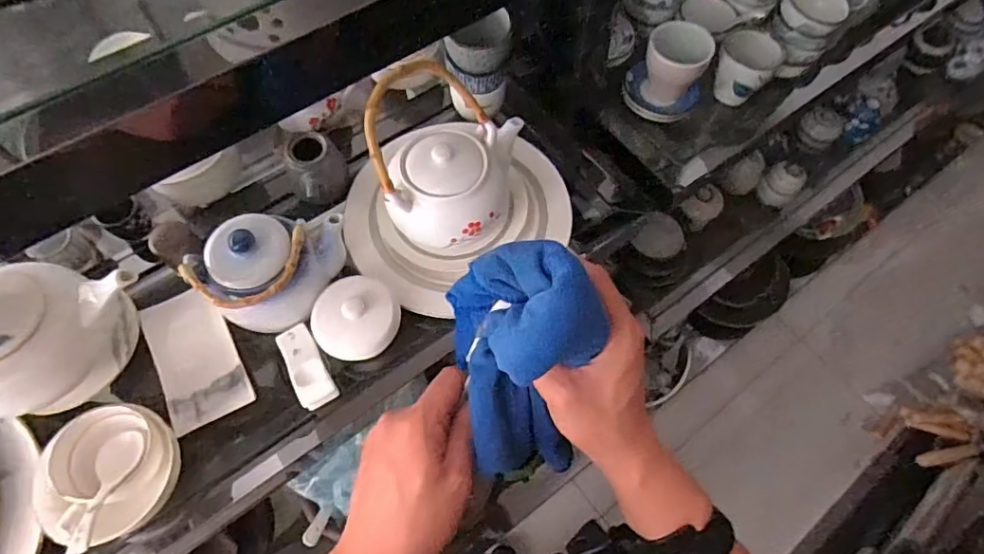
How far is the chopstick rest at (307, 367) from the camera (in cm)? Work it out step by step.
Endpoints: (287, 329), (324, 405)
Real size ≈ 8.5 cm
Apparent size = sqrt((324 - 287)^2 + (405 - 329)^2) = 85 px
Focal length ≈ 540 px
Distance = focal length * real size / apparent size = 540 * 8.5 / 85 = 54.0 cm
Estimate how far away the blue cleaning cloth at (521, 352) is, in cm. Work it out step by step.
Endpoints: (513, 241), (512, 475)
Real size ≈ 14.9 cm
Apparent size = sqrt((513 - 512)^2 + (475 - 241)^2) = 234 px
Distance = focal length * real size / apparent size = 540 * 14.9 / 234 = 34.4 cm
